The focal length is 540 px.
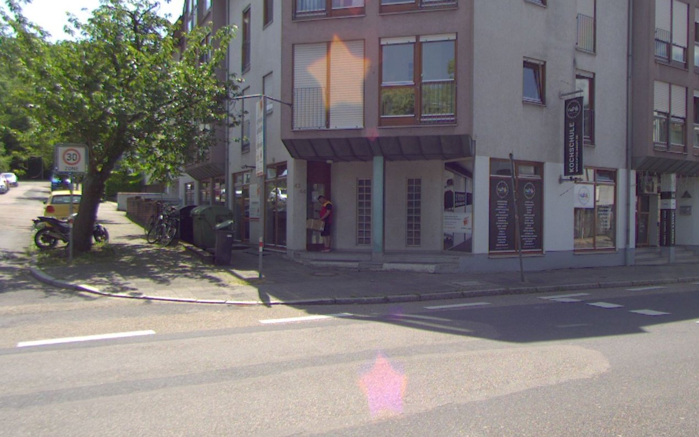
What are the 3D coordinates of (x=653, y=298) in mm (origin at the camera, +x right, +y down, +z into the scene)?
(5832, 1468, 10046)

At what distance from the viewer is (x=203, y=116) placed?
58.9 feet

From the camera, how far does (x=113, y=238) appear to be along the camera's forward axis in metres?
17.4

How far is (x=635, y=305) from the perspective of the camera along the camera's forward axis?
923 centimetres

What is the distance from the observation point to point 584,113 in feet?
54.7

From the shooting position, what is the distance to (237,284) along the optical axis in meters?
11.2

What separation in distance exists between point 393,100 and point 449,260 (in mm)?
4898

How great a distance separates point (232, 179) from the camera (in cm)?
2111

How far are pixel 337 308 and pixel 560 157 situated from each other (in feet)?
33.6

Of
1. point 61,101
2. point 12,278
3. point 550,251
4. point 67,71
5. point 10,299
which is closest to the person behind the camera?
point 10,299

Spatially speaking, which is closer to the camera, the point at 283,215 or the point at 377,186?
the point at 377,186

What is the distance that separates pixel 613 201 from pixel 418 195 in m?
6.91

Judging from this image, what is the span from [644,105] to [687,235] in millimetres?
6311

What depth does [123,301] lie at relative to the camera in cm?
950

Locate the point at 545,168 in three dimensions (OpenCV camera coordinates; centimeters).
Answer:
(582, -144, 1573)

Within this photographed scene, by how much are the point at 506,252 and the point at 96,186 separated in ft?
37.7

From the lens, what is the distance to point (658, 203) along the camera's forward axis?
1899 cm

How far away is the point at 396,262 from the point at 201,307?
6.06 meters

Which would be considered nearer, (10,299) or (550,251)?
(10,299)

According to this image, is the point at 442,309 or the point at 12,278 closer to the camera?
the point at 442,309

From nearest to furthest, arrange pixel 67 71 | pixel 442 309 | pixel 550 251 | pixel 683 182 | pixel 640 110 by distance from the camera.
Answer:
pixel 442 309 → pixel 67 71 → pixel 550 251 → pixel 640 110 → pixel 683 182

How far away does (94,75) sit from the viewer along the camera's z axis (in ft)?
46.0

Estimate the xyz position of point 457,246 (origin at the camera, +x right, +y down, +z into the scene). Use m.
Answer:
(3.00, 0.75, 14.84)
